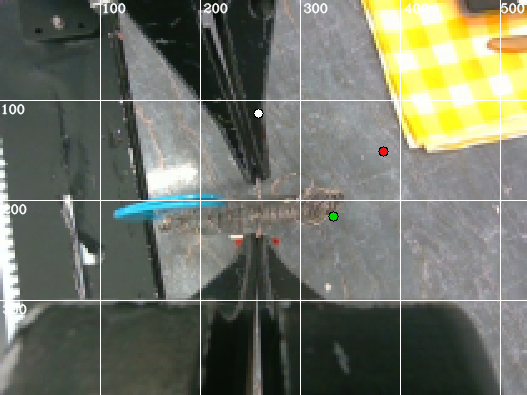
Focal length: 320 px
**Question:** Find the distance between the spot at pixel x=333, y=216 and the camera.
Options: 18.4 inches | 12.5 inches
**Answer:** 12.5 inches

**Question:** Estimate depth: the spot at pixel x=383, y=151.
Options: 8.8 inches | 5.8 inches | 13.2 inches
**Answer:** 13.2 inches

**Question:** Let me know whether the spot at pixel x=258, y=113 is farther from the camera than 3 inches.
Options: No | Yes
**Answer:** Yes

